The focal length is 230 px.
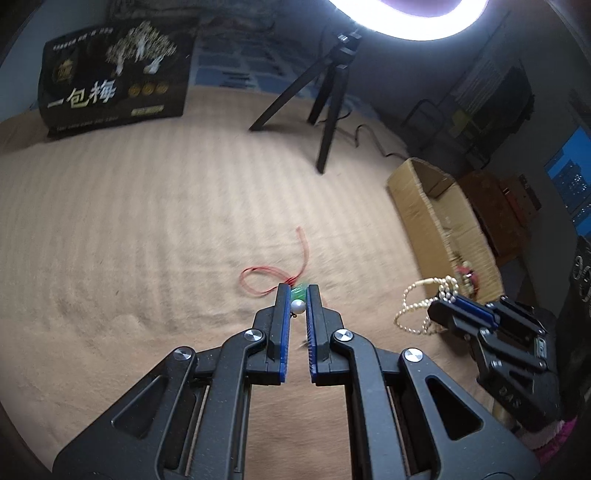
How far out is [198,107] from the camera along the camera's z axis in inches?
11.71

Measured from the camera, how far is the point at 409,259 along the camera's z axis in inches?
11.36

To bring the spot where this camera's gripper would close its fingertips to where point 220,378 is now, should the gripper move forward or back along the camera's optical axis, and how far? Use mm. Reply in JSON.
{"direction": "back", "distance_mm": 76}

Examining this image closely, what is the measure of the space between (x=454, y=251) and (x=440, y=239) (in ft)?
0.508

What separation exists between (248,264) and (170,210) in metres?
0.093

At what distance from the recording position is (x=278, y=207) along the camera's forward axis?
24.9 centimetres

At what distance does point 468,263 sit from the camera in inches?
13.20

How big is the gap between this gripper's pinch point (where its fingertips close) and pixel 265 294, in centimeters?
6.9

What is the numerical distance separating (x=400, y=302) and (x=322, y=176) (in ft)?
0.644

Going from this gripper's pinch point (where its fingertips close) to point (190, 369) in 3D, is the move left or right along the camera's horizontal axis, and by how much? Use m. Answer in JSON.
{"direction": "left", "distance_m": 0.034}

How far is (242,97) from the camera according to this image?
353mm

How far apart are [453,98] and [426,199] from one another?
1.827 m

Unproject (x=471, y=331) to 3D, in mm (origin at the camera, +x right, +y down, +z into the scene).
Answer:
(118, 66, 108)

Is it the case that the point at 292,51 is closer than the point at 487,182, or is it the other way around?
the point at 292,51

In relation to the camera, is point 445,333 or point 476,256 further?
point 476,256

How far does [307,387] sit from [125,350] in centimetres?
15.0

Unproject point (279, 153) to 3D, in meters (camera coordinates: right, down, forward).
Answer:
(-0.023, -0.112, 0.304)

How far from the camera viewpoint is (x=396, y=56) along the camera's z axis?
48.01 inches

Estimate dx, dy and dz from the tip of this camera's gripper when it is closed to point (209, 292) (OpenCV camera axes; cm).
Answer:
(-7.1, 1.4, 4.2)

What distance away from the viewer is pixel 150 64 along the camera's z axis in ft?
0.607

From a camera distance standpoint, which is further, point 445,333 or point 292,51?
point 292,51

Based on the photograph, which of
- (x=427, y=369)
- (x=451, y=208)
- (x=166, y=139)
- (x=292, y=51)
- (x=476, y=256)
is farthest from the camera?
(x=292, y=51)

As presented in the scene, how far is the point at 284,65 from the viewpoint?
59.7 cm

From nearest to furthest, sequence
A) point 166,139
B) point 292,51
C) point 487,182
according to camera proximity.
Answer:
point 166,139 < point 292,51 < point 487,182

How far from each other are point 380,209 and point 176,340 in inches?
11.96

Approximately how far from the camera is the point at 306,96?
48.4cm

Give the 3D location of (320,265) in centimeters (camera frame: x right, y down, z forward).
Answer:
(2.4, 3.3, 22.8)
